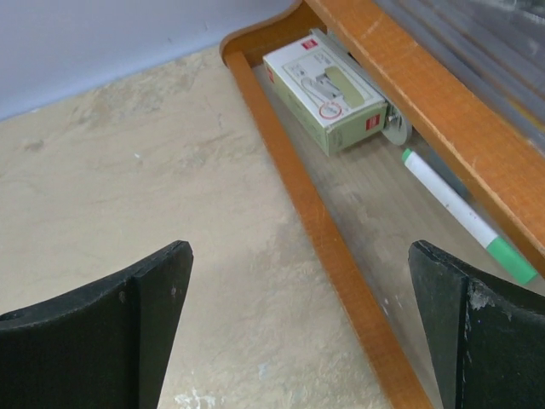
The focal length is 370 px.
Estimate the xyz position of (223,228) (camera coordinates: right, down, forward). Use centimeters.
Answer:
(-3.9, 2.0, 30.5)

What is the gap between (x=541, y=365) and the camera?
0.063 metres

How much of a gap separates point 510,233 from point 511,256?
14.4 cm

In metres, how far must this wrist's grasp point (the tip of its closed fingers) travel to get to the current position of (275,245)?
0.137

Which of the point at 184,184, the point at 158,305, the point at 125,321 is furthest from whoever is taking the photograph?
the point at 184,184

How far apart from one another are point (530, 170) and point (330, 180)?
205 mm

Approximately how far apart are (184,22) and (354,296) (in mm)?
401

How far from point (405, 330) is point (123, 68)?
1.466ft

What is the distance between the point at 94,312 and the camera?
0.085 meters

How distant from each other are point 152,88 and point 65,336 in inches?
16.05

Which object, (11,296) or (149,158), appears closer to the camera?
(11,296)

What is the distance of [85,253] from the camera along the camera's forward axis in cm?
32.4

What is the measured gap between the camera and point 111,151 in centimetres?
39.2

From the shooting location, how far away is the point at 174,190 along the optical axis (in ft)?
1.120

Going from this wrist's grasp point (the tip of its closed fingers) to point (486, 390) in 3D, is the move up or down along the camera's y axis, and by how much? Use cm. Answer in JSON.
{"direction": "down", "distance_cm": 2.7}

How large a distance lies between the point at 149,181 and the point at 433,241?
0.254 metres

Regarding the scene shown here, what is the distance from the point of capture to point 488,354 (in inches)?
3.26

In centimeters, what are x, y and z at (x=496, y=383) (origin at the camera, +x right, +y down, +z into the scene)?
(5.1, 4.1, 7.9)

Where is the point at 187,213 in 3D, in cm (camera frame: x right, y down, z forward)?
(-7.2, 0.8, 32.3)

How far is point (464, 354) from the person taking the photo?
0.095 metres

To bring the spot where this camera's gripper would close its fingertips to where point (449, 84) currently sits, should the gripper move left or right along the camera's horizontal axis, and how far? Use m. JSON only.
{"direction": "right", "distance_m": 0.050}

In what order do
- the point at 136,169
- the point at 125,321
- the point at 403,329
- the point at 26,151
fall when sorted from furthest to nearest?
the point at 26,151 > the point at 136,169 > the point at 403,329 > the point at 125,321

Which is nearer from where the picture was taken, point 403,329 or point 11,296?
point 403,329

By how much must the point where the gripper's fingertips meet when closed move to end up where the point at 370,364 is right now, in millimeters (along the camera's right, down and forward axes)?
(44, 73, 53)

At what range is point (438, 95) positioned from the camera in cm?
12.0

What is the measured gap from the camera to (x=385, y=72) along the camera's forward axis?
0.437ft

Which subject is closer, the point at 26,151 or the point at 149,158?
the point at 149,158
